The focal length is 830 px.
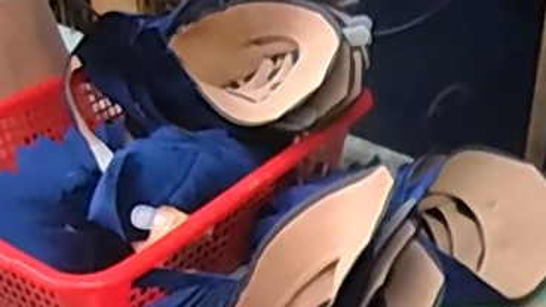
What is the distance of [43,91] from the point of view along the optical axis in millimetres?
858

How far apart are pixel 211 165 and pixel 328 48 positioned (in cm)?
14.5

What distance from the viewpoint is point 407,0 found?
4.964ft

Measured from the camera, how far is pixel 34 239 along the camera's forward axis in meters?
0.674

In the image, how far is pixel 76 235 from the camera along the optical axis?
680 mm

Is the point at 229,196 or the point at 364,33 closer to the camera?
the point at 229,196

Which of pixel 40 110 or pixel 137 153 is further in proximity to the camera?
pixel 40 110

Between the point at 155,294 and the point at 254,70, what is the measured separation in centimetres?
32.3

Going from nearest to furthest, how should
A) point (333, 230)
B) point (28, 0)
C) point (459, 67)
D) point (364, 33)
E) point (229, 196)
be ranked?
point (333, 230), point (229, 196), point (364, 33), point (28, 0), point (459, 67)

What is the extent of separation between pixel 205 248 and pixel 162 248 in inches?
3.72

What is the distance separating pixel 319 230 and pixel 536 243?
264mm

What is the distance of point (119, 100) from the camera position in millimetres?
848

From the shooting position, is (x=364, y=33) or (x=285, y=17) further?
(x=285, y=17)

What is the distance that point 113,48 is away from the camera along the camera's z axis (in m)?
0.844

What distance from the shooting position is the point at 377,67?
1.584m

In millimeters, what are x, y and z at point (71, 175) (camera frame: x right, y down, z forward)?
(-190, 21, 771)

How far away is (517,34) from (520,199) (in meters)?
0.981

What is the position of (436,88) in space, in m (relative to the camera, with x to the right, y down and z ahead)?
(0.324, -0.132, 1.683)

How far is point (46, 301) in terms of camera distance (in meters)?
0.633

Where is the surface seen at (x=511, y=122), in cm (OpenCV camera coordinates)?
(49.2, -6.7, 177.7)

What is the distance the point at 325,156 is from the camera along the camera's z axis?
0.820 m

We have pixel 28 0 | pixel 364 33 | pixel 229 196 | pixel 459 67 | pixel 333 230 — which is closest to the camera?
pixel 333 230

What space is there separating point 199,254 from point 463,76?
109.3 cm
